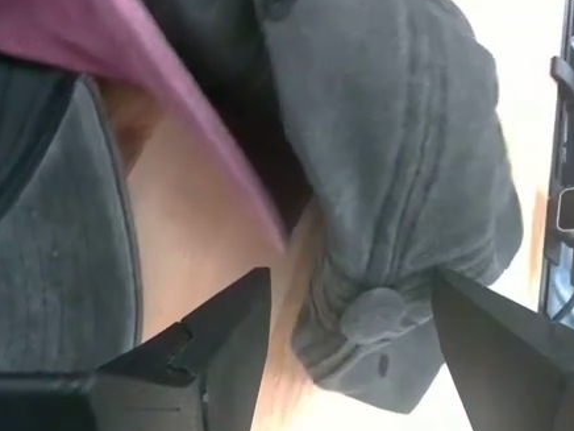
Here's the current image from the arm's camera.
Looking down from my wrist, is the hat seen at (16, 290) off to my left? (yes/no) -> yes
How far does the hand have to reach forward to get level with the hat seen at (16, 290)? I need it in mm. -> 20 mm
Robot, how far up or down in your own frame do you need to shift to line up with the hat seen at (16, 290)? I need it in mm. -> down: 12 mm
